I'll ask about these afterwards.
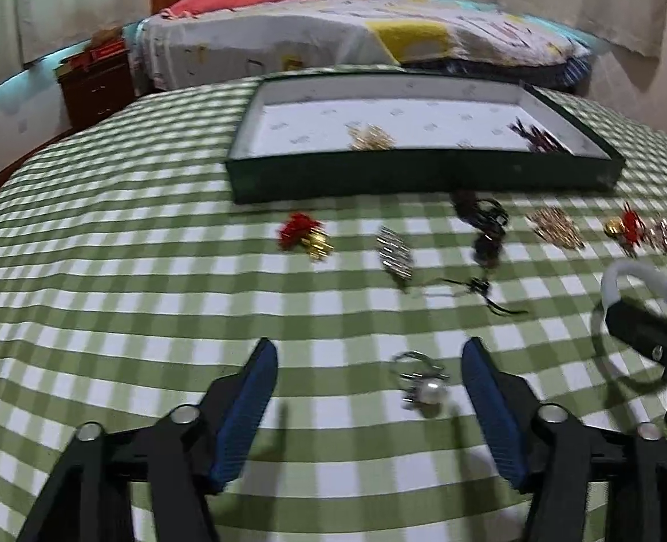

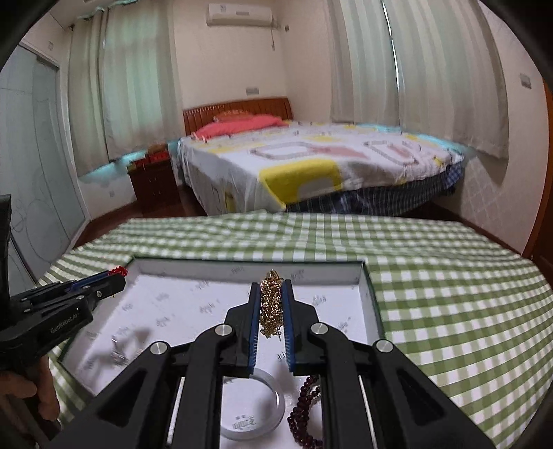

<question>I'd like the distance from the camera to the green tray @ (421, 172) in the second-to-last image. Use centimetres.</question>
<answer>22.5 cm</answer>
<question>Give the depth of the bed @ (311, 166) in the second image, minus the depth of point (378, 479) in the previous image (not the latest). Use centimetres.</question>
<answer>36.8 cm</answer>
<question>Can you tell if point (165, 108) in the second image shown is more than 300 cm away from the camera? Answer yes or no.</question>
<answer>no</answer>
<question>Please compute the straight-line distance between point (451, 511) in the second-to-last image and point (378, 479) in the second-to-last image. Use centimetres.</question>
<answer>3.0 cm</answer>
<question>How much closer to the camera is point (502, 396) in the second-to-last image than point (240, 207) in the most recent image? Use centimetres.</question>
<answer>50.3 cm</answer>
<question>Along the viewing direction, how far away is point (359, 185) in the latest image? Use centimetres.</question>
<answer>55.3 cm</answer>
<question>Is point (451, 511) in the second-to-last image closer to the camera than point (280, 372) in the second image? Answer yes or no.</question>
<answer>yes</answer>
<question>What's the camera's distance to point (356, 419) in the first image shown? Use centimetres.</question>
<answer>13.2 cm</answer>
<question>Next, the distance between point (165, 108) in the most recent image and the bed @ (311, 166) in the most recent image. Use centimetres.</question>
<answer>211.9 cm</answer>
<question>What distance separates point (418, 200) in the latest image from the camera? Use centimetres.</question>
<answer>79.1 cm</answer>
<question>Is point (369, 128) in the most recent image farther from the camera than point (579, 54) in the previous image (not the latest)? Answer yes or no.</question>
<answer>yes</answer>
